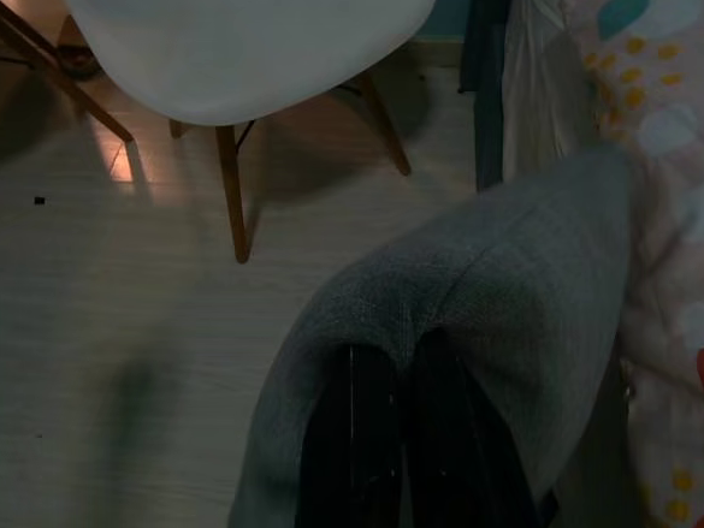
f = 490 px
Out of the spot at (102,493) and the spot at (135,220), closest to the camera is the spot at (102,493).
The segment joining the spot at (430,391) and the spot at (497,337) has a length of 29 millimetres.
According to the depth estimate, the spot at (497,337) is 106 millimetres from the camera.
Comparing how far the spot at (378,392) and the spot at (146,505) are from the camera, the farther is the spot at (146,505).
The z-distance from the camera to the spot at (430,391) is 84 millimetres.
